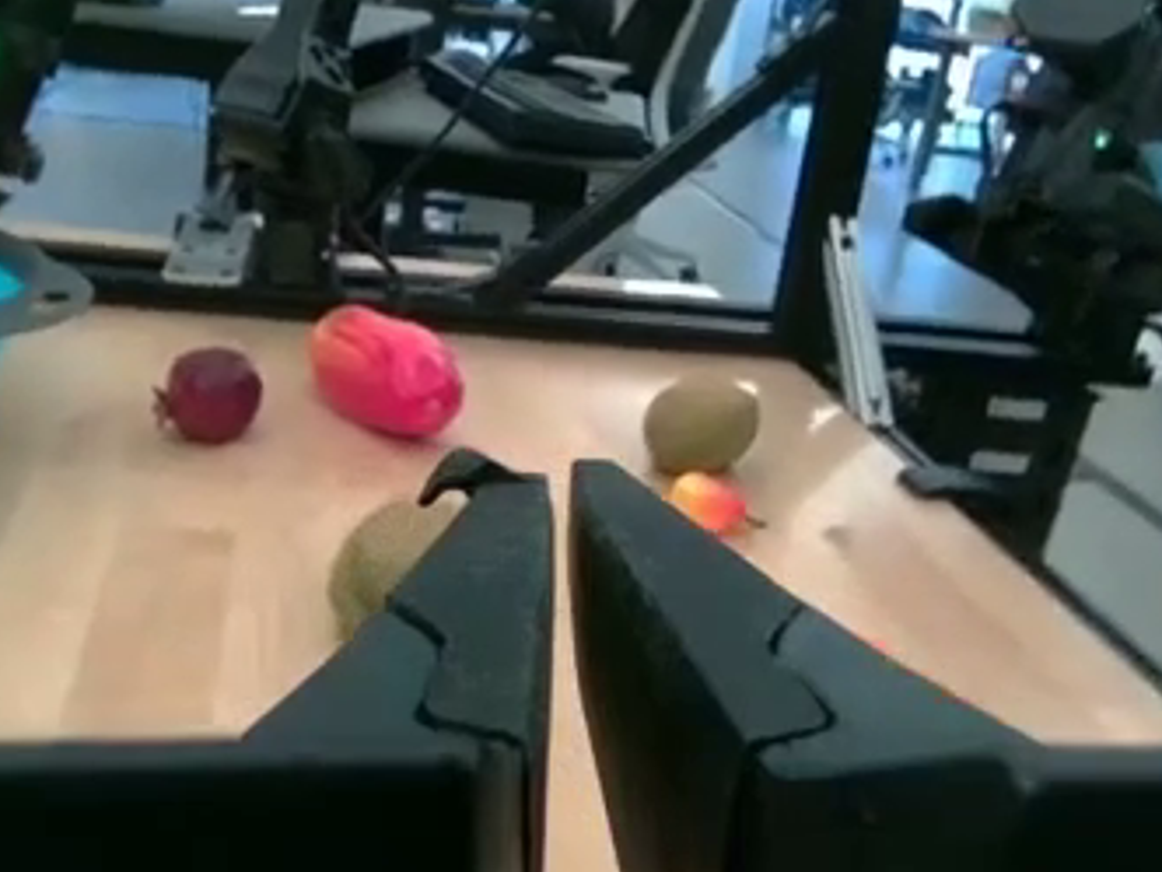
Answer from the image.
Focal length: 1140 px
**Question:** Would you say the red fruit at x=208, y=397 is wider than 11 centimeters?
**Answer:** No

